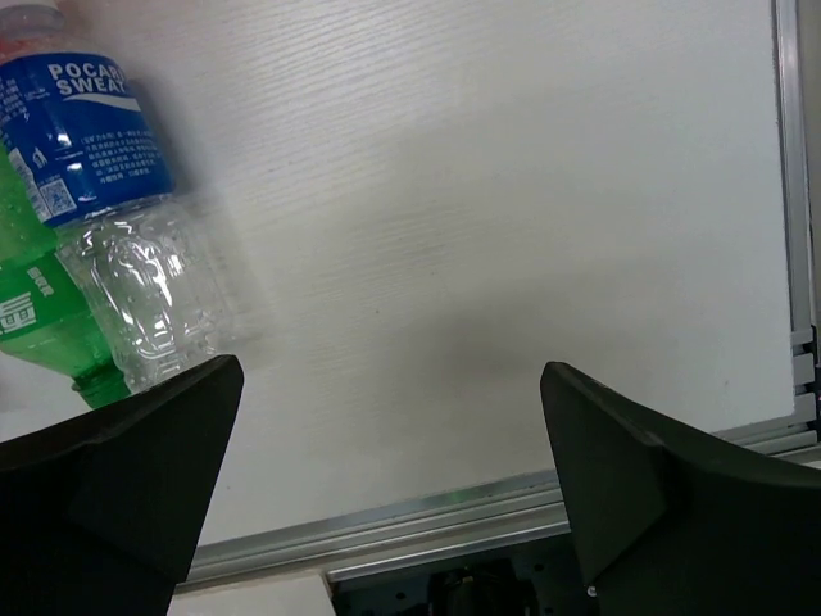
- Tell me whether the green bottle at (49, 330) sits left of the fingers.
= yes
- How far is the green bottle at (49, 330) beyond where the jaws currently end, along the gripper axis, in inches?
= 2.9
